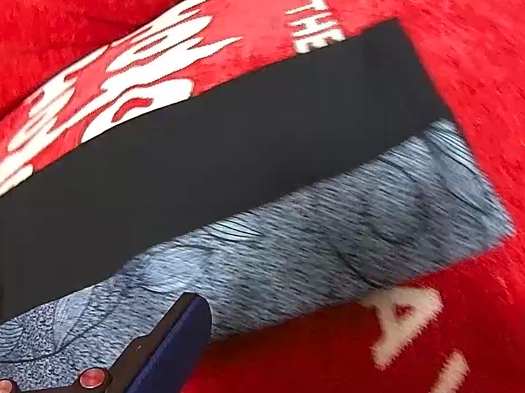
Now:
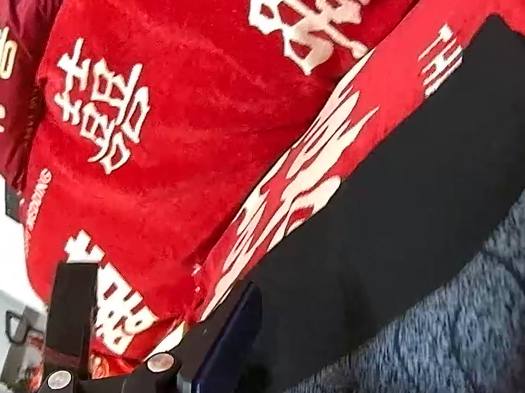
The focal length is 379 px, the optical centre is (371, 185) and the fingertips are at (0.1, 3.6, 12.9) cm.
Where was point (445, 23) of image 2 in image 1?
out of view
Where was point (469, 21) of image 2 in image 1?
[343, 3]
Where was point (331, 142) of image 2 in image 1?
[175, 50]
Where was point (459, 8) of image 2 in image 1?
out of view
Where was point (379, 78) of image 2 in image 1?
[241, 13]
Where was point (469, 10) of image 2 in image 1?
out of view
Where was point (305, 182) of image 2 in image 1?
[140, 77]
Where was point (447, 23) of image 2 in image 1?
out of view
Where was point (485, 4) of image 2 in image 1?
out of view
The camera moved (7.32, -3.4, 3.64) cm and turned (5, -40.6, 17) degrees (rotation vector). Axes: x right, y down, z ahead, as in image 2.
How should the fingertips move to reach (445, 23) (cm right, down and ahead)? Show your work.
Same point in image 1: out of view, so can't triangulate
Estimated depth ≈ 28.5 cm
Right of the camera ≈ 6.0 cm
Down from the camera ≈ -13.2 cm
From the fingertips = (right, down, depth) - fingertips = (6.0, -13.2, 28.5) - (0.1, 3.6, 12.9) = (5.9, -16.8, 15.6) cm
If I closed now, would that point be between the fingertips? no
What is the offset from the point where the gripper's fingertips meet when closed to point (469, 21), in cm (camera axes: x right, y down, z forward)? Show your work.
Same point in image 1: (343, 3)
Lens distortion: too large to triangulate
Estimated depth ≈ 25.1 cm
Right of the camera ≈ 7.1 cm
Down from the camera ≈ -12.0 cm
From the fingertips = (right, down, depth) - fingertips = (7.1, -12.0, 25.1) - (0.1, 3.6, 12.9) = (7.0, -15.6, 12.2) cm
If I closed now, would that point be between the fingertips? no
